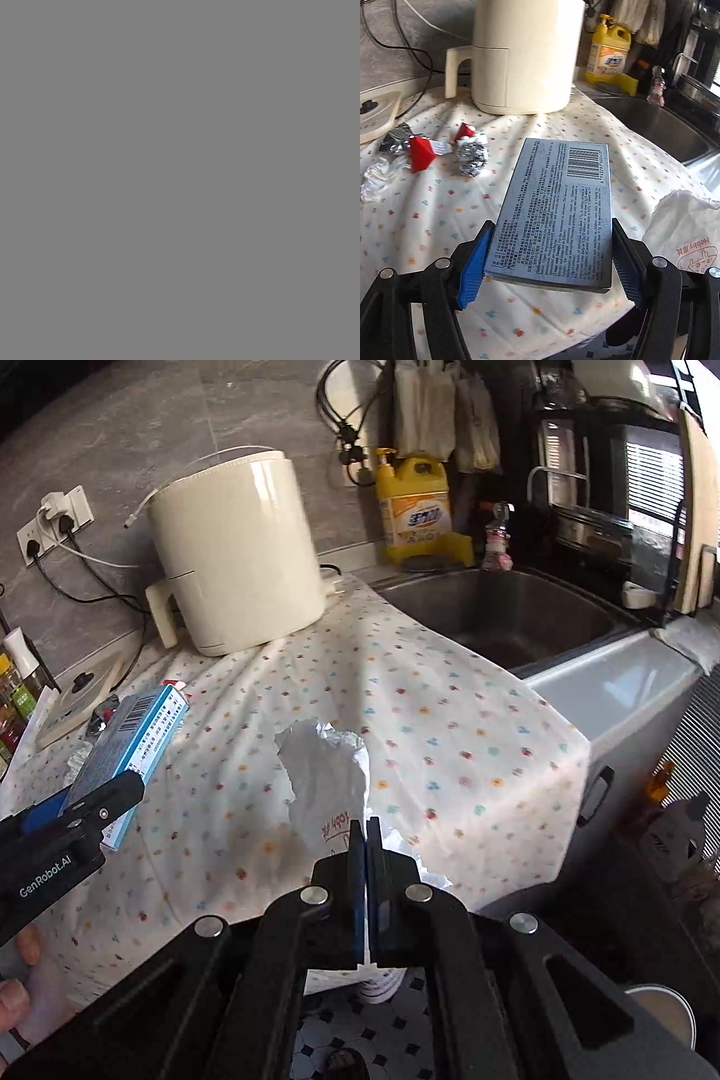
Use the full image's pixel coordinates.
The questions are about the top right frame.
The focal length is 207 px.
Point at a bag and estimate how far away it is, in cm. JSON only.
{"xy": [694, 230], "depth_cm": 14.4}
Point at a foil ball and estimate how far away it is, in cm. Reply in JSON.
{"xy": [471, 157], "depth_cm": 24.0}
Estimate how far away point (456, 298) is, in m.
0.059
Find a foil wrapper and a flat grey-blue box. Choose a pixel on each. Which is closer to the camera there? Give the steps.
Foil wrapper: pixel (394, 140), depth ≈ 25.6 cm
Flat grey-blue box: pixel (556, 209), depth ≈ 11.2 cm
Comparison: 11.2 < 25.6
Closer to the camera: flat grey-blue box
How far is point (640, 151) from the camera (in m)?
0.330
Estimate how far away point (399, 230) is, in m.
0.171
